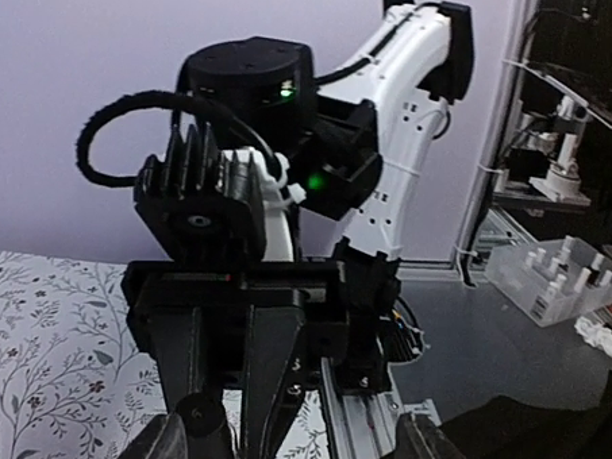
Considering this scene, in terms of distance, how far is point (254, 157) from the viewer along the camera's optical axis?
0.484ft

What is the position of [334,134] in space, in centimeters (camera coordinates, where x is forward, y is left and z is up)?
(28.3, -1.8, 5.9)

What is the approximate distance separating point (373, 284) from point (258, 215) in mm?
384

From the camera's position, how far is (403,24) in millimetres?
395

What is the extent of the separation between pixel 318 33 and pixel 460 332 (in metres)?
0.486

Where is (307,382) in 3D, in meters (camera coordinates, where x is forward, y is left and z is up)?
(0.209, -0.001, -0.072)

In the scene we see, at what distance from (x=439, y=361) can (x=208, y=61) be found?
20.21 inches

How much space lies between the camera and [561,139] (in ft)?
3.928

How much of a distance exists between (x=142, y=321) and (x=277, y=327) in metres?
0.060

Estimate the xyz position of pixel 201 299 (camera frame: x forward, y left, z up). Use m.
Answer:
(0.183, 0.042, -0.028)

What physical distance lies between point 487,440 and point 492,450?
0.013 m

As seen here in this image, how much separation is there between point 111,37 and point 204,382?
58.4cm

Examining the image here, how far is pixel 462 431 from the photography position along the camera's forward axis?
412 mm

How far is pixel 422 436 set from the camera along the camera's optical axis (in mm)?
85

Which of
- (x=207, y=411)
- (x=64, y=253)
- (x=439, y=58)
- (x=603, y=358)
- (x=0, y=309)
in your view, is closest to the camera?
(x=207, y=411)

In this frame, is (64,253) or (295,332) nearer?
(295,332)

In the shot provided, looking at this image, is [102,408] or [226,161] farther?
[102,408]

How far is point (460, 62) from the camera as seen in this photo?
0.448m

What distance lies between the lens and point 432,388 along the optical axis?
0.544 metres

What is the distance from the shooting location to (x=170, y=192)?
12.2 cm

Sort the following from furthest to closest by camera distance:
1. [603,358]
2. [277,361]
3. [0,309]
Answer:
[603,358] → [0,309] → [277,361]

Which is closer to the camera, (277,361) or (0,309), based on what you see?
(277,361)

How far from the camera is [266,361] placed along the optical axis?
16.7 cm
